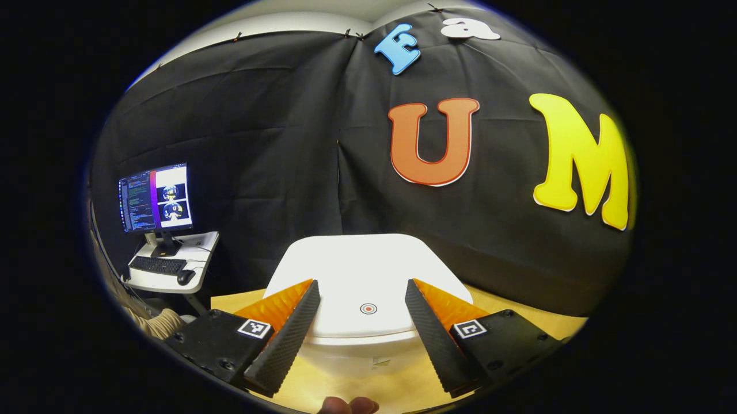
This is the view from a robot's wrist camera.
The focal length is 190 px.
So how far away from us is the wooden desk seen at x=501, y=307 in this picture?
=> 0.351 m.
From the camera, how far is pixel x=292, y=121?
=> 0.649 m.
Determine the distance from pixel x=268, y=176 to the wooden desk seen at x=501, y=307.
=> 0.999 m.
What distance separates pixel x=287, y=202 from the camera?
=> 0.760 m.
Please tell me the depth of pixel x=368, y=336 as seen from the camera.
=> 0.113 m.
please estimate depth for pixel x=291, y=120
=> 0.646 m.
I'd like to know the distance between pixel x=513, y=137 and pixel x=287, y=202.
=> 0.843 m.
